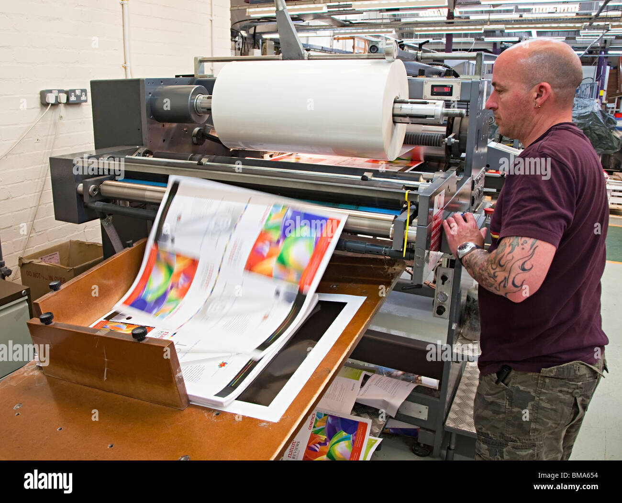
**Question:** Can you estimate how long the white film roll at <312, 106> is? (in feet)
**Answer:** Best guess, 1.8ft.

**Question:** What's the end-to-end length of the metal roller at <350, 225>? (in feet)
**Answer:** I make the metal roller at <350, 225> about 2.8ft.

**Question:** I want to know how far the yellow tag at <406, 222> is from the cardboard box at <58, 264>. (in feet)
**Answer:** About 6.6ft, straight-line.

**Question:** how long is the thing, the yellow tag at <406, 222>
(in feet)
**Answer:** 0.5ft, roughly.

